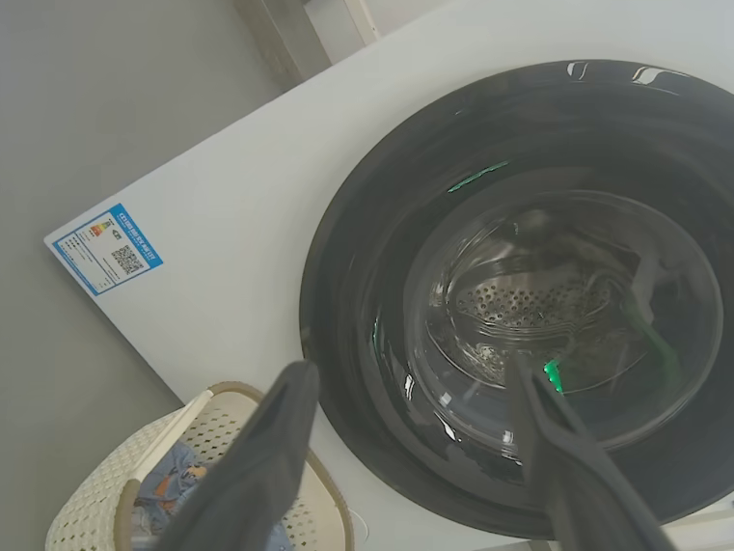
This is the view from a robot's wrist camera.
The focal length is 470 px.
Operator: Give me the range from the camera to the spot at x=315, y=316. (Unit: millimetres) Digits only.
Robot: 454
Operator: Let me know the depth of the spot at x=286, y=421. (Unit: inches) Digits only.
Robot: 3.4
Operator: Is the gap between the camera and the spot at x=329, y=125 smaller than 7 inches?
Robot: no
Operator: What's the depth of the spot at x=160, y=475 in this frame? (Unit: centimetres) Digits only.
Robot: 48.9
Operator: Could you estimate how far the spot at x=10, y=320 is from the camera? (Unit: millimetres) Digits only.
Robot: 497
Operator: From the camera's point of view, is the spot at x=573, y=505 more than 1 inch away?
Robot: yes
